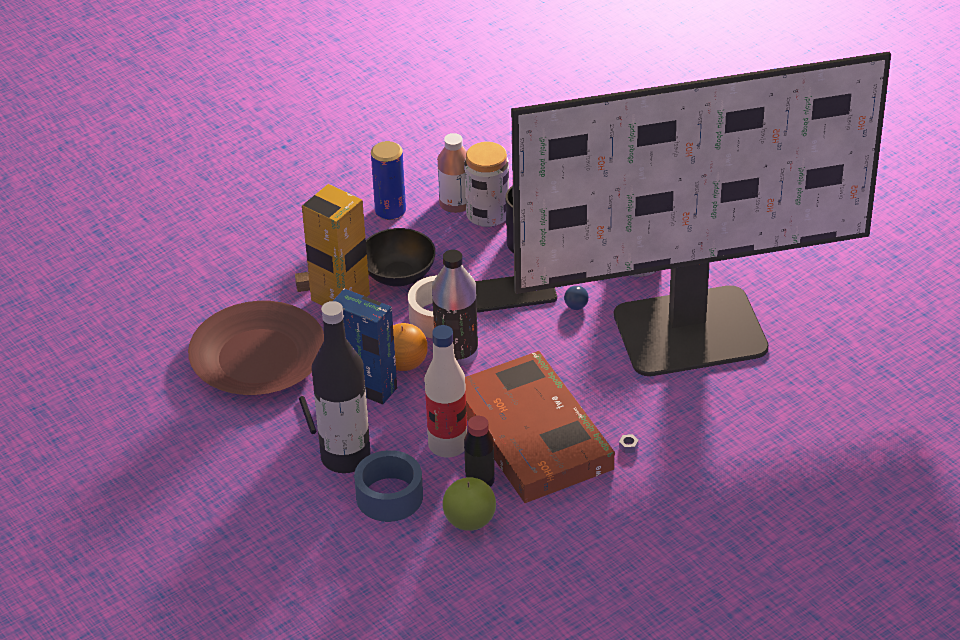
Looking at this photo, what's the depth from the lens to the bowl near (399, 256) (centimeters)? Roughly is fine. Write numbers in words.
Three hundred seventy-seven centimetres

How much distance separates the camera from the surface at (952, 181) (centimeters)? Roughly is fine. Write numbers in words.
Three hundred eighty-nine centimetres

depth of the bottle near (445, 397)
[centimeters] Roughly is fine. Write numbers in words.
Three hundred thirty-five centimetres

